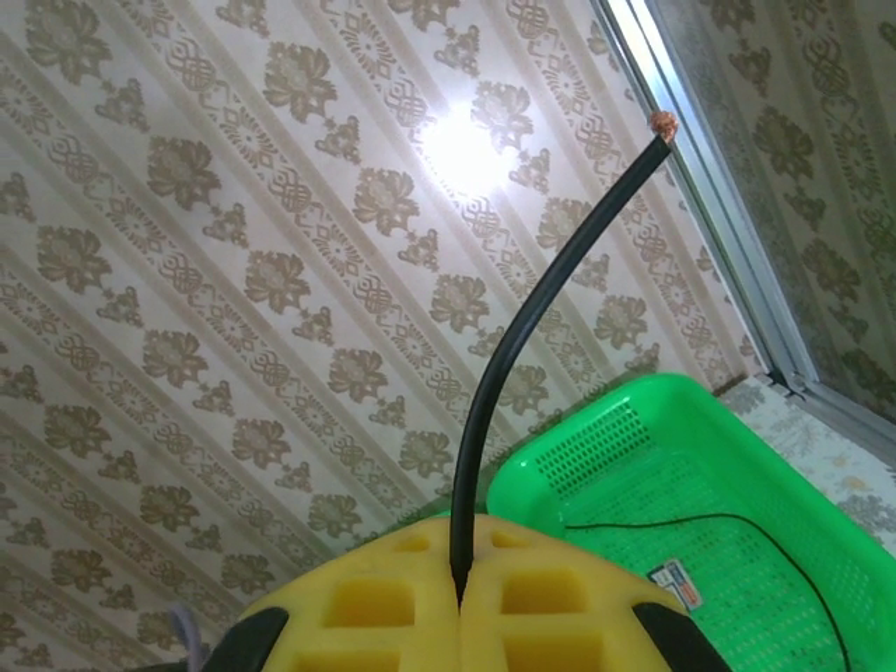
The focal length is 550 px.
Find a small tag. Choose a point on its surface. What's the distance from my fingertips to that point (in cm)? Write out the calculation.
Where the fingertips would meet: pixel (459, 543), depth ≈ 9.3 cm
Small tag: pixel (669, 574), depth ≈ 52.7 cm
Ahead = object depth - fingertip depth = 52.7 - 9.3 = 43.4 cm
Right of the fingertips ≈ 21.1 cm
Down from the fingertips ≈ 19.7 cm
Straight-line distance = √(ahead² + right² + down²) = √(43.4² + 21.1² + 19.7²) = 52.1 cm
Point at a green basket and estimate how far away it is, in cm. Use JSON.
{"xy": [654, 451], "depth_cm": 64.9}
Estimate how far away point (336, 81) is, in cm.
50.8
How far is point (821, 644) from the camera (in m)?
0.42
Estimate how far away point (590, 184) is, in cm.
57.6
